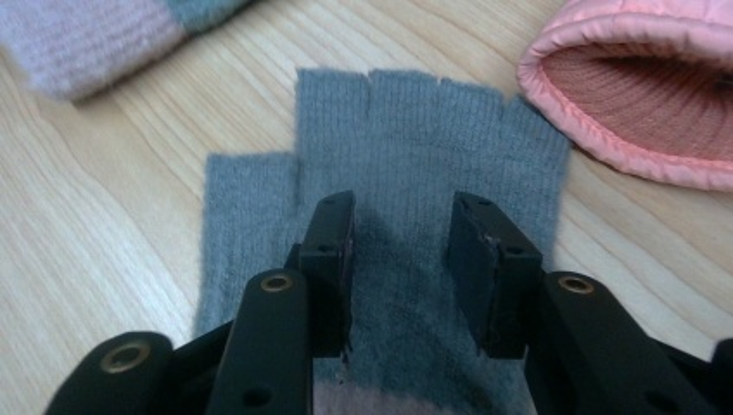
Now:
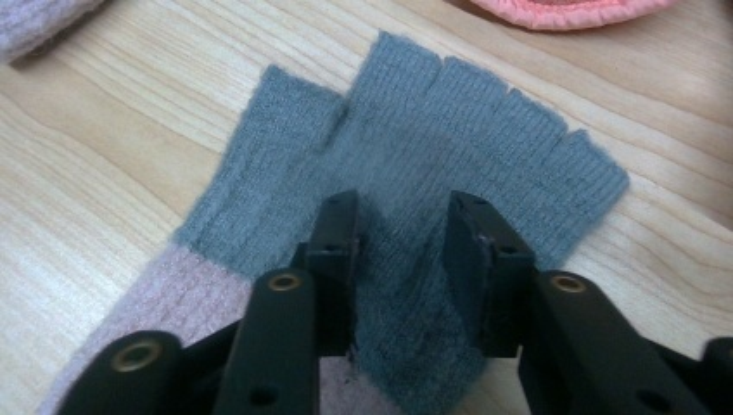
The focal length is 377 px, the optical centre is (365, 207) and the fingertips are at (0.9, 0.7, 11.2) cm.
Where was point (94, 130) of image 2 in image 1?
[130, 187]
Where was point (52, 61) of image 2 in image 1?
[110, 104]
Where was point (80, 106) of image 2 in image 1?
[123, 157]
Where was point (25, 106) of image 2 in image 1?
[72, 146]
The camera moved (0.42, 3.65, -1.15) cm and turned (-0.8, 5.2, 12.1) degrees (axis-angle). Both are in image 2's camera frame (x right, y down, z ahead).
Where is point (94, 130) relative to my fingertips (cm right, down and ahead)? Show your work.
In image 1: (130, 187)
Lens distortion: small
Without the rotation = (130, 187) rotated by (0.8, -5.2, -12.1) degrees = (80, 237)
Parallax in y = 237 - 130 = 107 px
Pixels from centre = 237 - 207 = 30 px
Depth = (focal length * move down - pixels from centre * move ahead) / parallax = (377 * 3.65 - 30 * (-1.15)) / 107 = (1376.05 - (-34.5)) / 107 = 1410.55 / 107 = 13.2 cm
Right of the camera = (x - centre x) * depth / focal length = (94 - 365) * 13.2 / 377 = -9.5 cm
Down from the camera = (y - centre y) * depth / focal length = (130 - 207) * 13.2 / 377 = -2.7 cm
Offset = (right, down, depth) - fingertips = (-9.5, -2.7, 13.2) - (0.9, 0.7, 11.2) = (-10.4, -3.4, 2.0) cm
Between the fingers? no
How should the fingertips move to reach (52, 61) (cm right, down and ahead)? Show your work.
In image 1: (110, 104)
Lens distortion: small
Without the rotation = (110, 104) rotated by (0.8, -5.2, -12.1) degrees = (38, 155)
Parallax in y = 155 - 61 = 94 px
Pixels from centre = 155 - 207 = -52 px
Depth = (focal length * move down - pixels from centre * move ahead) / parallax = (377 * 3.65 - (-52) * (-1.15)) / 94 = (1376.05 - 59.8) / 94 = 1316.25 / 94 = 14.0 cm
Right of the camera = (x - centre x) * depth / focal length = (52 - 365) * 14.0 / 377 = -11.6 cm
Down from the camera = (y - centre y) * depth / focal length = (61 - 207) * 14.0 / 377 = -5.4 cm
Offset = (right, down, depth) - fingertips = (-11.6, -5.4, 14.0) - (0.9, 0.7, 11.2) = (-12.5, -6.1, 2.8) cm
Between the fingers? no
